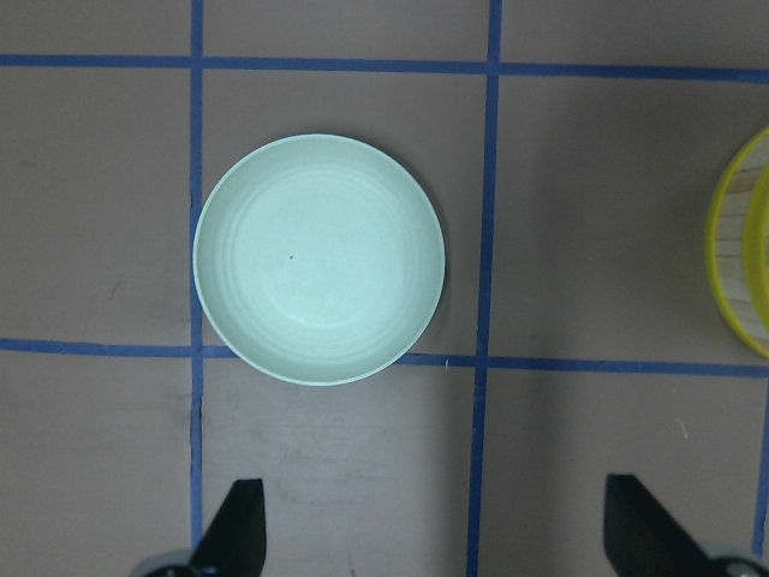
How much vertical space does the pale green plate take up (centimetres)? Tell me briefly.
In this pose, the height of the pale green plate is 2.2 cm.
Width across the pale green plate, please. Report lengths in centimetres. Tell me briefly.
The estimated width of the pale green plate is 19.9 cm.
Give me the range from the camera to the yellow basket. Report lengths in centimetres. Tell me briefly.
Relative to the camera, the yellow basket sits at a depth of 40.7 cm.
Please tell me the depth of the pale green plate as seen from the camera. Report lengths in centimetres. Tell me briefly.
From where the picture was taken, the pale green plate is about 46.1 cm away.
